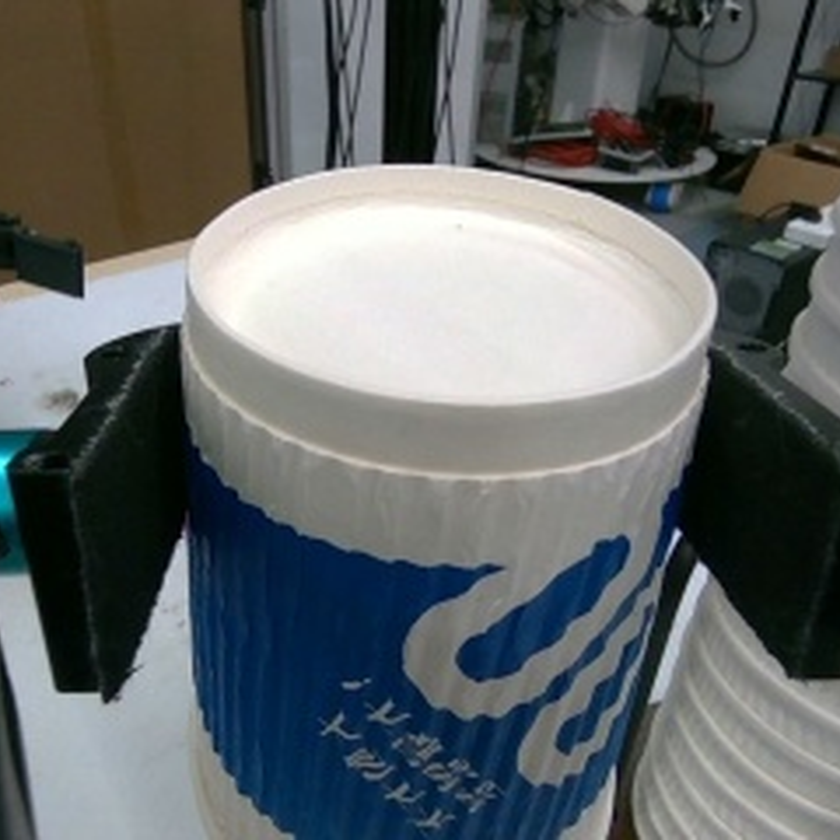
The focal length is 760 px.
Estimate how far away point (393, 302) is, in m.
0.09
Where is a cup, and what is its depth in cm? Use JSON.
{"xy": [449, 323], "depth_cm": 8.2}
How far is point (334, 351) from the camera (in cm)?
7.7
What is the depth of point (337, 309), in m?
0.08
